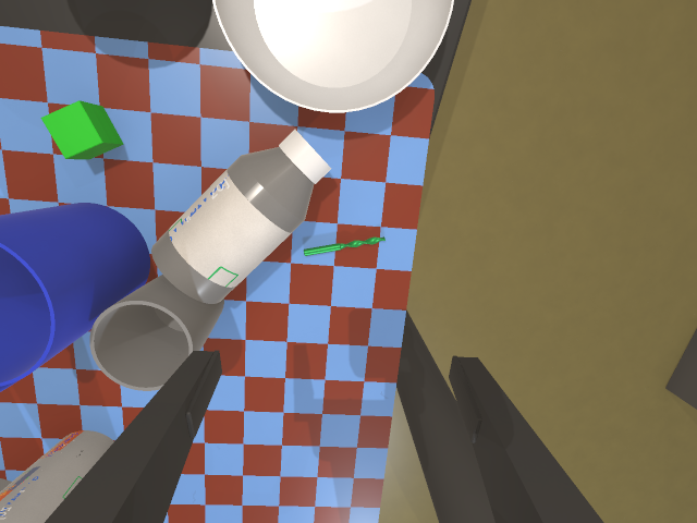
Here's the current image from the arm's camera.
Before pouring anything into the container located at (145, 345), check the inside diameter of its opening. 5cm
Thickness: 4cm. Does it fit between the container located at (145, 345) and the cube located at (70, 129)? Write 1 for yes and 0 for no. 1
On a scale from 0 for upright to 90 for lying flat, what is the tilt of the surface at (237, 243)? 71°
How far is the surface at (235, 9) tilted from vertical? 36°
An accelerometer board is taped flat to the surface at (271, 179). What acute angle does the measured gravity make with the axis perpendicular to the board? 32°
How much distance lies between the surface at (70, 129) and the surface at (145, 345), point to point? 13cm
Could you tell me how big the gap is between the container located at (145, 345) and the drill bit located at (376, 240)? 6cm
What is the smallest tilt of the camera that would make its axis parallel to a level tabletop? 75°
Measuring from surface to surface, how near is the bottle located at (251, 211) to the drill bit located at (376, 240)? 2cm
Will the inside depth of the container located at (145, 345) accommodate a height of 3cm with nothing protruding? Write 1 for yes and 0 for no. 1
